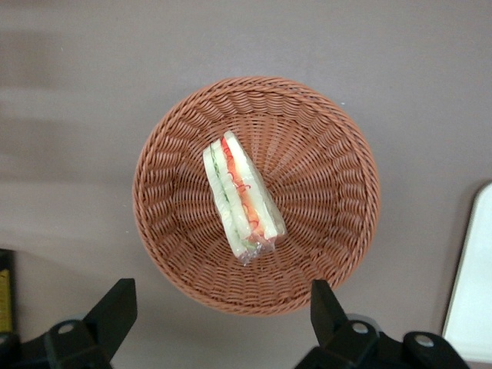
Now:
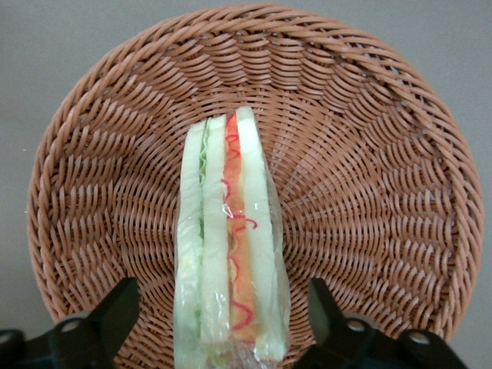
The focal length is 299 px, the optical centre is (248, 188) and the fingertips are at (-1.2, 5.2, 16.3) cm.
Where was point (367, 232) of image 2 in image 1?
[325, 195]
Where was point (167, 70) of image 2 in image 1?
[182, 127]
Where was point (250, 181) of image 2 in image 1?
[241, 168]
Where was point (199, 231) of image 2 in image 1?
[225, 198]
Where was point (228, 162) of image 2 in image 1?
[228, 162]
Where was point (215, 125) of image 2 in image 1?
[216, 146]
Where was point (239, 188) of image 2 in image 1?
[237, 173]
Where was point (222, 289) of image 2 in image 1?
[243, 216]
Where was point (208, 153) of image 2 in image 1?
[217, 162]
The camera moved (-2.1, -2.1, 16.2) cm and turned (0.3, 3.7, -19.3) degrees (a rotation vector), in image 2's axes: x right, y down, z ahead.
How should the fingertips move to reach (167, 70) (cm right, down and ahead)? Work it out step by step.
Same point in image 1: (182, 127)
Lens distortion: small
With the camera's turn undone = (182, 127) rotated by (-0.3, -3.7, 19.3) degrees = (186, 106)
Shift in y = 106 − 70 = 36 px
Pixels from centre = 106 − 188 = -82 px
Depth = (focal length × move down − pixels from centre × move ahead) / shift = (299 × (-2.1) − (-82) × 16.2) / 36 = (-627.9 − (-1328.4)) / 36 = 700.5 / 36 = 19.5 cm
Right of the camera = (x − centre x) × depth / focal length = (167 − 248) × 19.5 / 299 = -5.3 cm
Down from the camera = (y − centre y) × depth / focal length = (70 − 188) × 19.5 / 299 = -7.7 cm
From the fingertips = (right, down, depth) − fingertips = (-5.3, -7.7, 19.5) − (-1.2, 5.2, 16.3) = (-4.1, -12.9, 3.2) cm
Between the fingers? no
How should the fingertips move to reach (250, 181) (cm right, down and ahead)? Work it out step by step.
Same point in image 1: (241, 168)
Lens distortion: small
With the camera's turn undone = (241, 168) rotated by (-0.3, -3.7, 19.3) degrees = (229, 165)
Shift in x = 229 − 250 = -21 px
Pixels from centre = 229 − 248 = -19 px
Depth = (focal length × move right − pixels from centre × move ahead) / shift = (299 × (-2.1) − (-19) × 16.2) / (-21) = (-627.9 − (-307.8)) / (-21) = -320.1 / (-21) = 15.2 cm
Right of the camera = (x − centre x) × depth / focal length = (250 − 248) × 15.2 / 299 = 0.1 cm
Down from the camera = (y − centre y) × depth / focal length = (181 − 188) × 15.2 / 299 = -0.4 cm
From the fingertips = (right, down, depth) − fingertips = (0.1, -0.4, 15.2) − (-1.2, 5.2, 16.3) = (1.3, -5.6, -1.1) cm
Between the fingers? no
